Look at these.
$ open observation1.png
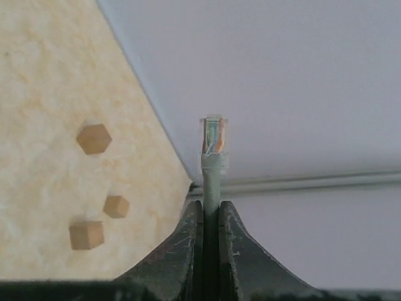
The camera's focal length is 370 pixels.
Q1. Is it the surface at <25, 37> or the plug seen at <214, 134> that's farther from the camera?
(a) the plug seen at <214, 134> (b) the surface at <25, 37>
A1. b

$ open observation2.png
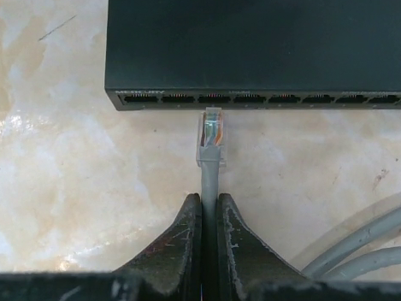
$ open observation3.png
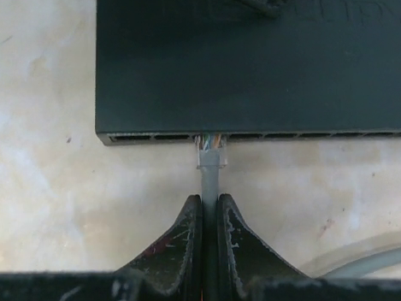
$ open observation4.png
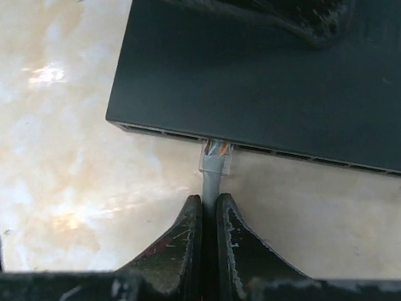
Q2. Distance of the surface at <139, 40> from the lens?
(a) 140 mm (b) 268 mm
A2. a

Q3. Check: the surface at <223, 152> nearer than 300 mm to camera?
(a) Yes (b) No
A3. a

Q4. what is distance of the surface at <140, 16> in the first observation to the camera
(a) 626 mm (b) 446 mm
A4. a

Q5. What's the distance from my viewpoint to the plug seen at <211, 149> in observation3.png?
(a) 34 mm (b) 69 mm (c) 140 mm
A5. c

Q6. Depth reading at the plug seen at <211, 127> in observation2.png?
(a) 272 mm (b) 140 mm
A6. b

